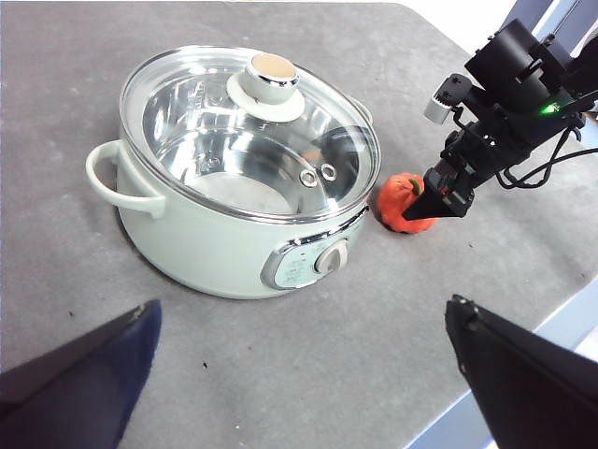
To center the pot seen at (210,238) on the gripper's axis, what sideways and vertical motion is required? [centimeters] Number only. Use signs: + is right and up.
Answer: (-7.6, -5.7)
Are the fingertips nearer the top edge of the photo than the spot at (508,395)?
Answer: yes
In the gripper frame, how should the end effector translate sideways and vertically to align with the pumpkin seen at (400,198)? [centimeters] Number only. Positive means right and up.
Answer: (11.8, -8.2)
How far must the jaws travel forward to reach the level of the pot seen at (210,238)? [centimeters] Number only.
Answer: 20.1
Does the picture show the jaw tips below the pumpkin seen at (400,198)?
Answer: yes
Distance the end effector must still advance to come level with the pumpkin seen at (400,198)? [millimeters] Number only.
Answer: 391
